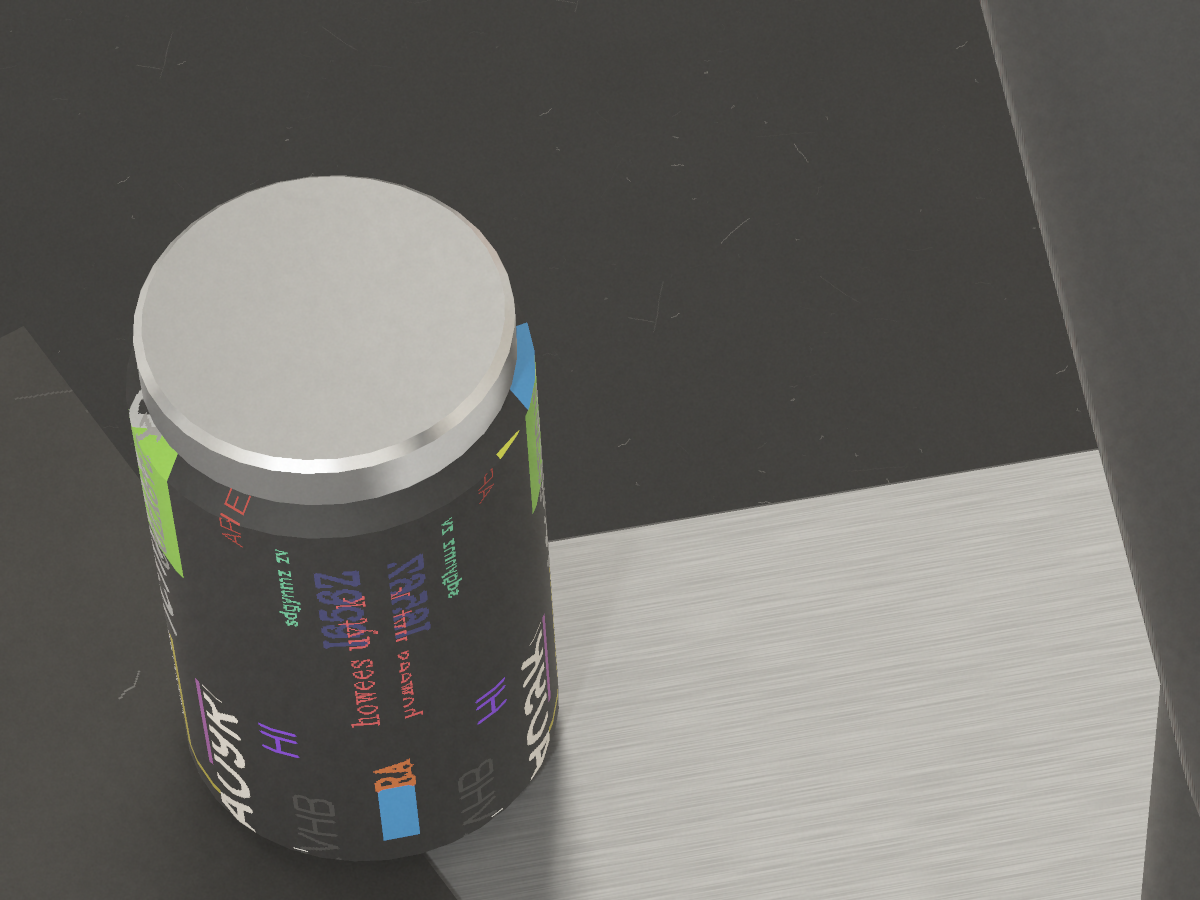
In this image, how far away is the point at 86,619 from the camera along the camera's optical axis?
3.897 feet

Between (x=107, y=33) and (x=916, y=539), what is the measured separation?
1.43 m

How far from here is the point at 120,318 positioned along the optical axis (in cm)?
245.4

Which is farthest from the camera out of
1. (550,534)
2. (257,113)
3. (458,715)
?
(257,113)

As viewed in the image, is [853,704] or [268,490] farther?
[853,704]

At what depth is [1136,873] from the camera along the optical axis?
1.14 metres

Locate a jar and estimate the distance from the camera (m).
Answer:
[347,515], 1.036 m

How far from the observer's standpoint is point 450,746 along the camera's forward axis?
3.637 ft

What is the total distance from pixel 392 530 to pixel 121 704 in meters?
0.16

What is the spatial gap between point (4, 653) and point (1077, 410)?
1274 millimetres

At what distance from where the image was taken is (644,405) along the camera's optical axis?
7.903ft

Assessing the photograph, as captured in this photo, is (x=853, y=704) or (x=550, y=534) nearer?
(x=853, y=704)

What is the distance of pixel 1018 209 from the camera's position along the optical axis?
247.7cm

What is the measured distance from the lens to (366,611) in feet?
3.47

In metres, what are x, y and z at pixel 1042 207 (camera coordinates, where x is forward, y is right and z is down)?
(0.755, 0.068, -0.037)

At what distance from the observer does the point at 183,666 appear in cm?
111.4

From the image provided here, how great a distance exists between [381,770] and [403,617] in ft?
0.19

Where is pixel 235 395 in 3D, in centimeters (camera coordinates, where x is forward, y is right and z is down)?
(103.5, -7.7, -1.1)
